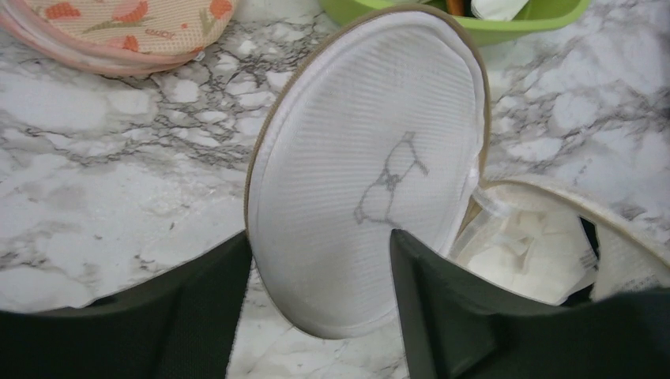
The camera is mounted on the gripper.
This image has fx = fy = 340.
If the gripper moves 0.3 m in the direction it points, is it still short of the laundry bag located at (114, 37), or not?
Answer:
No
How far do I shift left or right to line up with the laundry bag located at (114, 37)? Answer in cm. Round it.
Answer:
Relative to the jaws, the side-to-side position of the laundry bag located at (114, 37) is 16 cm left.
